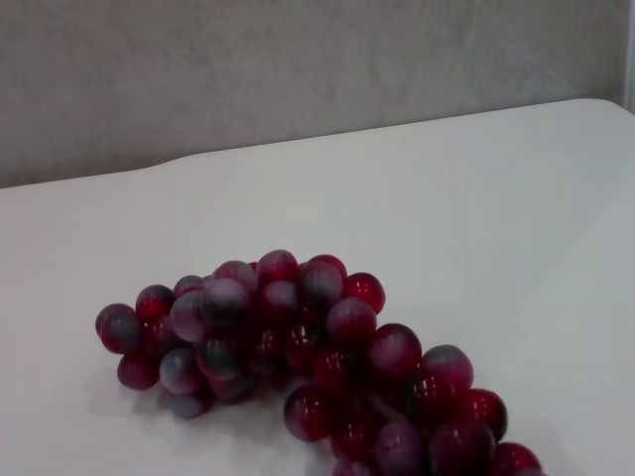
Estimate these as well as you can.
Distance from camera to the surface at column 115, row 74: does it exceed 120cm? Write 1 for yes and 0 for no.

0

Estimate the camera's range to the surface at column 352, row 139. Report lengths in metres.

It's 0.577m away.

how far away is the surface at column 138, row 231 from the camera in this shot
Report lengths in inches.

It's roughly 18.1in from the lens.

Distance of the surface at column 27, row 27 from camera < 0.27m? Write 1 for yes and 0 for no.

0

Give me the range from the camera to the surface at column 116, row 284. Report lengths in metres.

I'd estimate 0.393m.

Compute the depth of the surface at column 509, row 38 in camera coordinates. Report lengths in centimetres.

I'd estimate 54.1cm.

